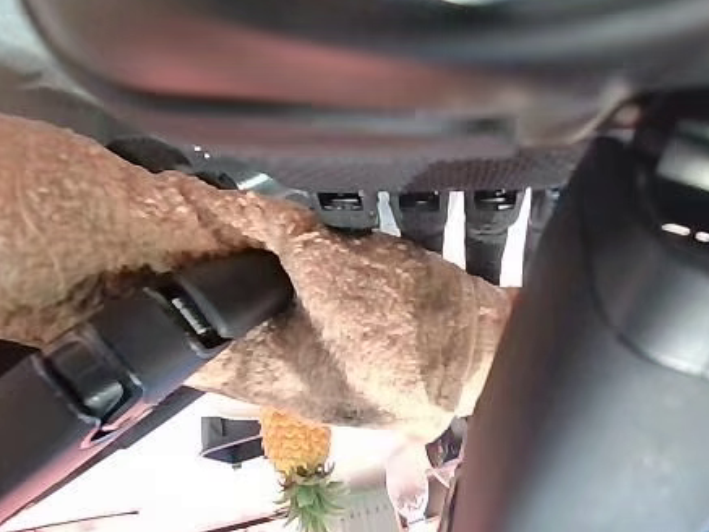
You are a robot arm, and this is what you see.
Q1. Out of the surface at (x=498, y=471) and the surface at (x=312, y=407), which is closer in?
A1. surface at (x=498, y=471)

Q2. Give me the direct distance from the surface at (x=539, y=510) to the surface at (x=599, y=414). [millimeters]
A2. 22

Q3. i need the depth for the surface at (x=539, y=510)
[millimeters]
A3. 69

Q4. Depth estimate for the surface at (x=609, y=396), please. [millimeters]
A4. 55

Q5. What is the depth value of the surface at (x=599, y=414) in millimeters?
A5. 57

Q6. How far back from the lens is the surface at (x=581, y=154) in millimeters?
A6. 66

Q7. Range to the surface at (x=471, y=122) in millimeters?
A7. 61

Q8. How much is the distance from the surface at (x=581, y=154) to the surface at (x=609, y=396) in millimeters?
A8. 33

